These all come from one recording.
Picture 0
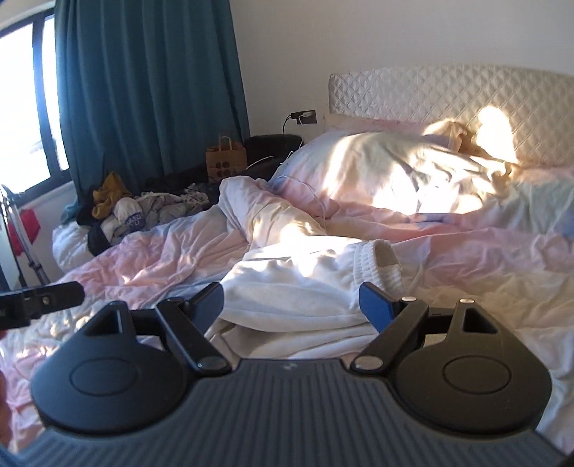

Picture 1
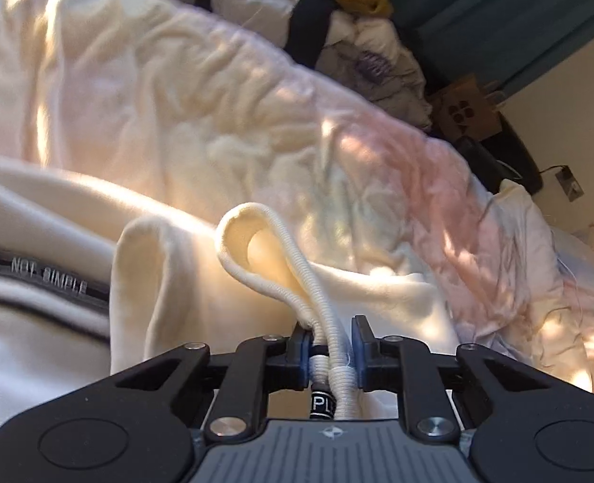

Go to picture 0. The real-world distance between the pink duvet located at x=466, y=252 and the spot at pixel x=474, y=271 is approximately 5.8 centimeters.
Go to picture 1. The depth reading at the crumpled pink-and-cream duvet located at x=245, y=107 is 35.1 centimeters.
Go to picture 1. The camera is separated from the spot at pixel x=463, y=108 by 145.1 centimeters.
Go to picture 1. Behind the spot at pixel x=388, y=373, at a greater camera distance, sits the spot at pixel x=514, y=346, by 43.7 centimeters.
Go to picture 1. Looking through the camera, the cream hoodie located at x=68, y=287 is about 15.1 centimeters away.
